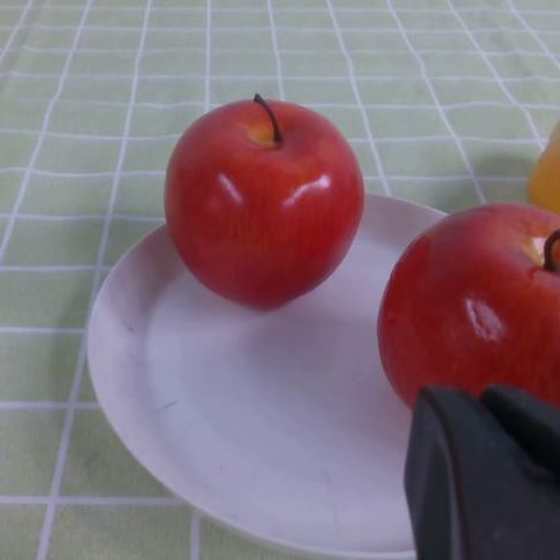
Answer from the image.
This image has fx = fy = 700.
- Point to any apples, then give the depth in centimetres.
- 263,198, 25 centimeters
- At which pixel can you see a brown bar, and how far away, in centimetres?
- no brown bar in view
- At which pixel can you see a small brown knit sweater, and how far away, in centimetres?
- not in frame
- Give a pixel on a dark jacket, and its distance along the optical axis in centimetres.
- not in view
